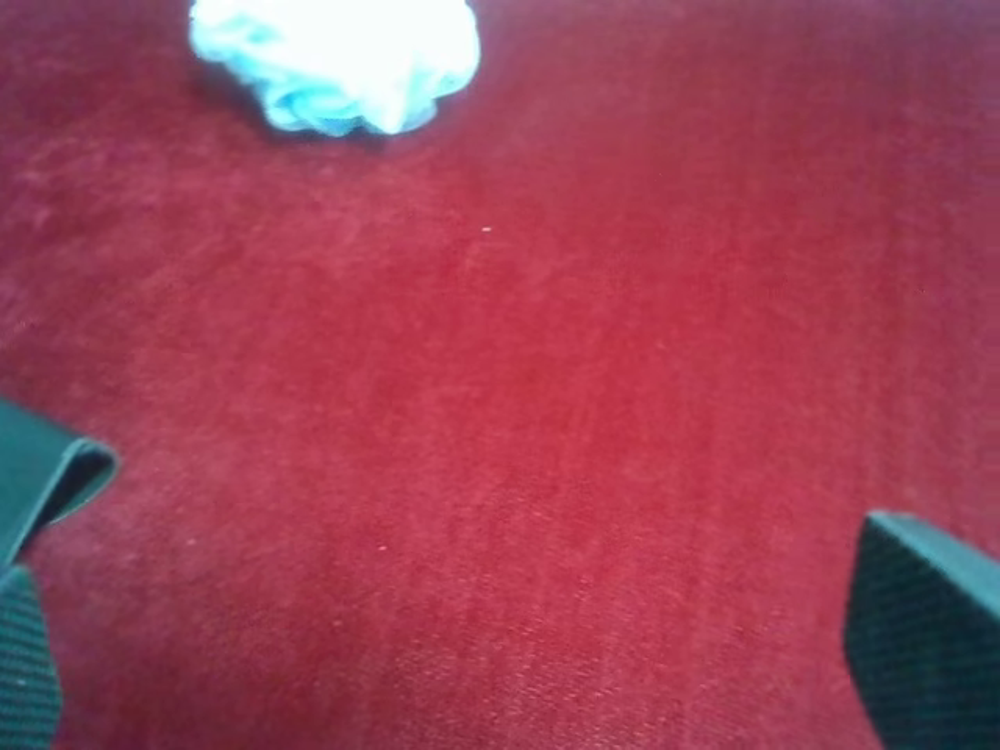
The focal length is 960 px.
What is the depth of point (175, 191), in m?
0.496
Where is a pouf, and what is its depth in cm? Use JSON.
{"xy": [336, 55], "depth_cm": 46.0}
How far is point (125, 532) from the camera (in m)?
0.394
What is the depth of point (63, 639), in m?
0.371
